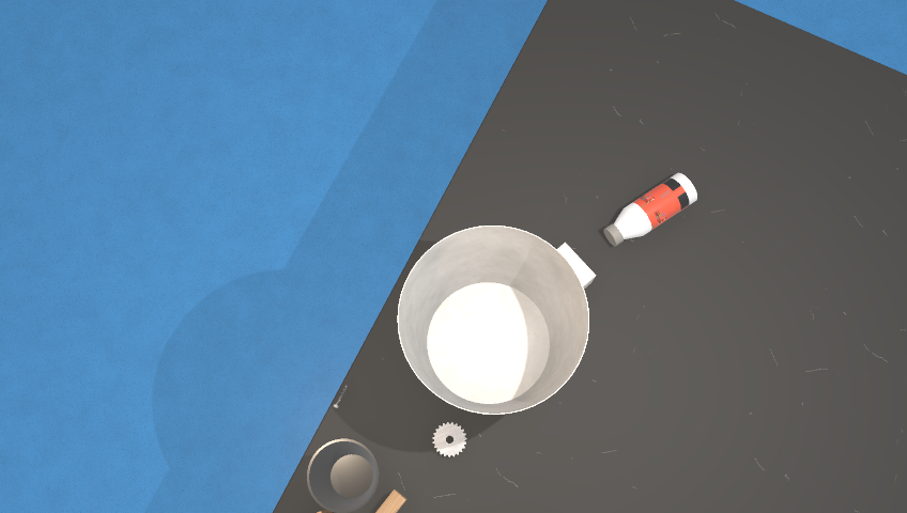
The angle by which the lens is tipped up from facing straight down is 15 degrees.
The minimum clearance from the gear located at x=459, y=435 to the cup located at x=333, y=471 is 8.5 cm.
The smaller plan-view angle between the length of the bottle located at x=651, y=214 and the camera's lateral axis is 34 degrees.
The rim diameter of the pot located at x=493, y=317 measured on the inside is 23.0 cm.
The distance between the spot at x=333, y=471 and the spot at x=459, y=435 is 18.0 cm.
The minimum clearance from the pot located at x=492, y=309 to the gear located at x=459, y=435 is 3.3 cm.
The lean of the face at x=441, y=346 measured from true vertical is 90 degrees.
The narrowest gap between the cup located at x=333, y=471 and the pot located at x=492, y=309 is 11.3 cm.
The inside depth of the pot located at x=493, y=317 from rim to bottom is 19.2 cm.
